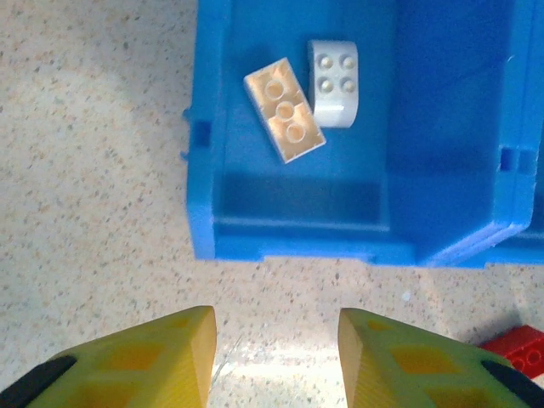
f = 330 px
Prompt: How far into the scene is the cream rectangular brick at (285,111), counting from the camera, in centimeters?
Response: 22.7 cm

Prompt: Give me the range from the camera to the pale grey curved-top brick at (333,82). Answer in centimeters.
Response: 23.0 cm

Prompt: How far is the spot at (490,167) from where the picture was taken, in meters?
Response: 0.160 m

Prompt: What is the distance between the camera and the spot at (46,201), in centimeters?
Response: 23.2 cm

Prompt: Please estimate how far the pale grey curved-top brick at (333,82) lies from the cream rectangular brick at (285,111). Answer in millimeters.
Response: 40 mm

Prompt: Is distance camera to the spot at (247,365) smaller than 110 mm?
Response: nope

